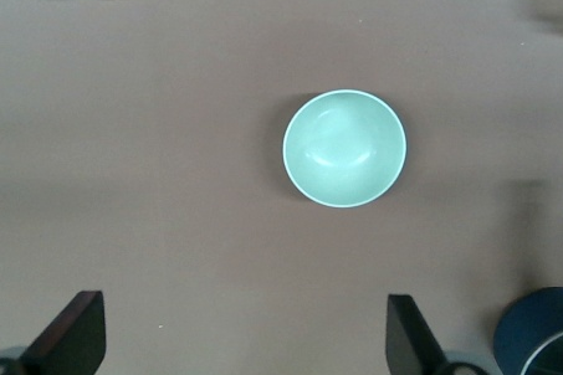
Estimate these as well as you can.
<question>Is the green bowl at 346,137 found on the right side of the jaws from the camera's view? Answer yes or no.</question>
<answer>Yes</answer>
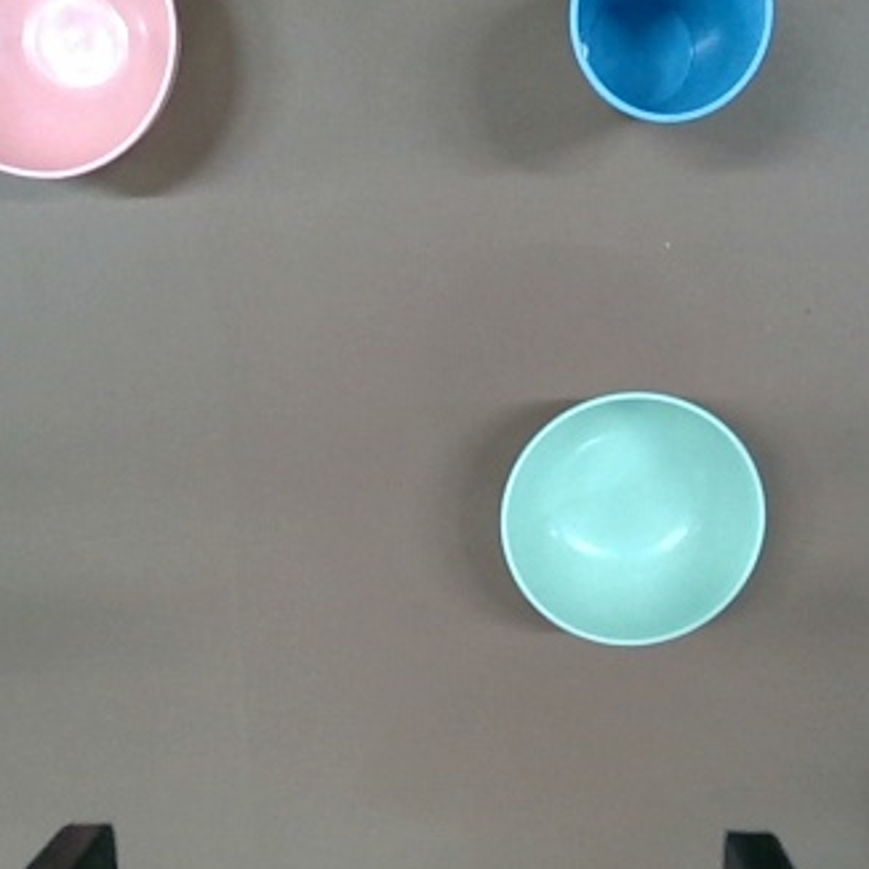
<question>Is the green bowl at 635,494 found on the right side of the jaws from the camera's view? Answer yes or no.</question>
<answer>Yes</answer>
